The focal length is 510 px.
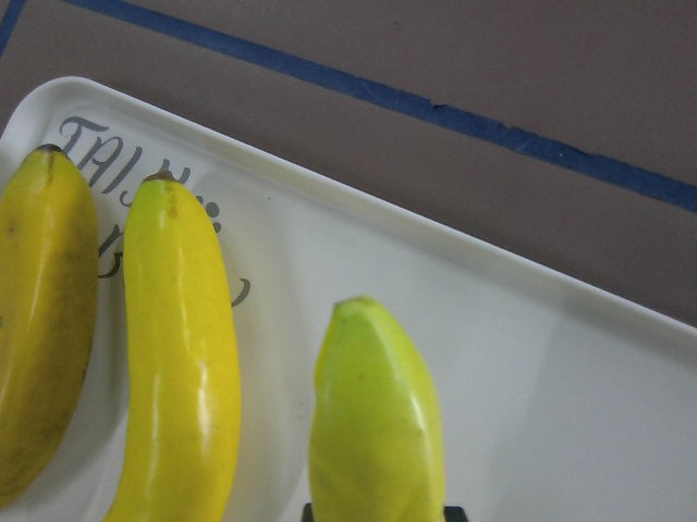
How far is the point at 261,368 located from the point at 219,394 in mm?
31

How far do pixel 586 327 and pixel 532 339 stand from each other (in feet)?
0.067

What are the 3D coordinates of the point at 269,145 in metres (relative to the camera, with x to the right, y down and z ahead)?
(-0.037, -0.055, 0.234)

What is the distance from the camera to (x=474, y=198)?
0.211 meters

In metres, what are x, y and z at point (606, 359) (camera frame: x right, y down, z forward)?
(0.097, 0.036, 0.191)

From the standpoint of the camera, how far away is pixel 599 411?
0.190 meters

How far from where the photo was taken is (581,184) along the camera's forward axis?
20.3 centimetres

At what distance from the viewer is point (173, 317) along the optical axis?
0.631ft

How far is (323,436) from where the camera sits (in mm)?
141

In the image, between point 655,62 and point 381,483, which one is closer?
point 381,483

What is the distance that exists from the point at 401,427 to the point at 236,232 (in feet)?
0.427

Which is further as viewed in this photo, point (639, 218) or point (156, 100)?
point (156, 100)

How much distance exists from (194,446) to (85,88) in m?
0.179

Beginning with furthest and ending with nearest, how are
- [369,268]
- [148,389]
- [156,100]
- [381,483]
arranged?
[156,100] > [369,268] > [148,389] > [381,483]

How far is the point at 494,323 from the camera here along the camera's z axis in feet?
0.662

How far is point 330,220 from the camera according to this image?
0.221 metres

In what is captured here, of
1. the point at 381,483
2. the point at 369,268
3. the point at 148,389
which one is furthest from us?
the point at 369,268

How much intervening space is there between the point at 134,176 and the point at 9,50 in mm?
112

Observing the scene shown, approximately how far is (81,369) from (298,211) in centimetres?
12.2

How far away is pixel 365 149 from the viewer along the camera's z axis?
0.224m

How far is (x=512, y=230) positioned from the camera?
0.207 meters

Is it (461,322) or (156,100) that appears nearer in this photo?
(461,322)

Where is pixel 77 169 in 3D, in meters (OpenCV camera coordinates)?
(-0.127, -0.044, 0.236)
